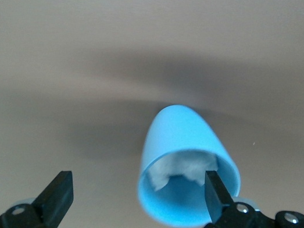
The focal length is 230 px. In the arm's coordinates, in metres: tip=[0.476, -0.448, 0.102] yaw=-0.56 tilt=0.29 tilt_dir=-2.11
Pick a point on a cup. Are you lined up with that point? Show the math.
Cup: at (182, 141)
Where the gripper would land: (140, 160)
Gap right in the picture ≈ 0.034 m
Gap up in the picture ≈ 0.014 m
Picture right, in the arm's axes = (cos(yaw), sin(yaw)) = (cos(-0.56), sin(-0.56)) = (0.847, -0.531)
Picture up, in the arm's axes = (-sin(yaw), cos(yaw)) = (0.531, 0.847)
Move = gap right × picture right + gap up × picture up = 0.034 × (0.847, -0.531) + 0.014 × (0.531, 0.847) = (0.036, -0.006) m
Target = tip + move = (0.476, -0.448) + (0.036, -0.006) = (0.512, -0.454) m
Distance to move = √(0.036² + (-0.006)²) = 0.036 m
Lined up (within 0.02 m)? 0.036 ≥ 0.02, so no
